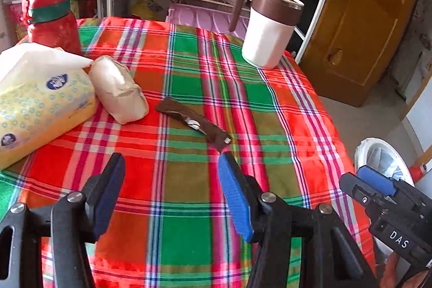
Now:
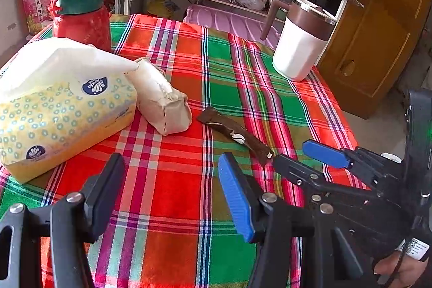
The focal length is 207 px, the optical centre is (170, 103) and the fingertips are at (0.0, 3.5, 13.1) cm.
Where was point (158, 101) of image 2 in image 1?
[112, 92]
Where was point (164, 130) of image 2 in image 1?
[120, 119]
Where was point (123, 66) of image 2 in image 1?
[80, 64]
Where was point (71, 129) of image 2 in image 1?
[36, 118]
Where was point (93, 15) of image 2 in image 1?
[61, 21]
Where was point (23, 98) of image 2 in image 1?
[0, 96]
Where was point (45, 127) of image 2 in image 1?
[15, 118]
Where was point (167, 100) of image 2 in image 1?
[119, 91]
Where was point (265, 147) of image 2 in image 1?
[221, 133]
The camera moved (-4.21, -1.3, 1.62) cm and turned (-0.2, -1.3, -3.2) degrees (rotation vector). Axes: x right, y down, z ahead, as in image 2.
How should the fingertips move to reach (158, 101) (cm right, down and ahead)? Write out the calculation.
Same point in image 1: (112, 92)
Lens distortion: small
With the camera's turn undone = (112, 92) rotated by (0.2, 1.3, 3.2) degrees = (118, 88)
Shift in x = 118 - 158 = -40 px
Pixels from centre = 118 - 170 = -52 px
Depth = (focal length × move right - pixels from centre × move ahead) / shift = (207 × (-4.21) - (-52) × 1.62) / (-40) = (-871.47 - (-84.24)) / (-40) = -787.23 / (-40) = 19.7 cm
Right of the camera = (x - centre x) × depth / focal length = (158 - 170) × 19.7 / 207 = -1.1 cm
Down from the camera = (y - centre y) × depth / focal length = (101 - 103) × 19.7 / 207 = -0.2 cm
From the fingertips = (right, down, depth) - fingertips = (-1.1, -0.2, 19.7) - (0.0, 3.5, 13.1) = (-1.1, -3.7, 6.6) cm
If I closed now, would that point be between the fingertips? no
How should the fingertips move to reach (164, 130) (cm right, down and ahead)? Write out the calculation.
Same point in image 1: (120, 119)
Lens distortion: small
With the camera's turn undone = (120, 119) rotated by (0.2, 1.3, 3.2) degrees = (124, 116)
Shift in x = 124 - 164 = -40 px
Pixels from centre = 124 - 170 = -46 px
Depth = (focal length × move right - pixels from centre × move ahead) / shift = (207 × (-4.21) - (-46) × 1.62) / (-40) = (-871.47 - (-74.52)) / (-40) = -796.95 / (-40) = 19.9 cm
Right of the camera = (x - centre x) × depth / focal length = (164 - 170) × 19.9 / 207 = -0.6 cm
Down from the camera = (y - centre y) × depth / focal length = (130 - 103) × 19.9 / 207 = 2.6 cm
From the fingertips = (right, down, depth) - fingertips = (-0.6, 2.6, 19.9) - (0.0, 3.5, 13.1) = (-0.6, -0.9, 6.8) cm
If I closed now, would that point be between the fingertips? no
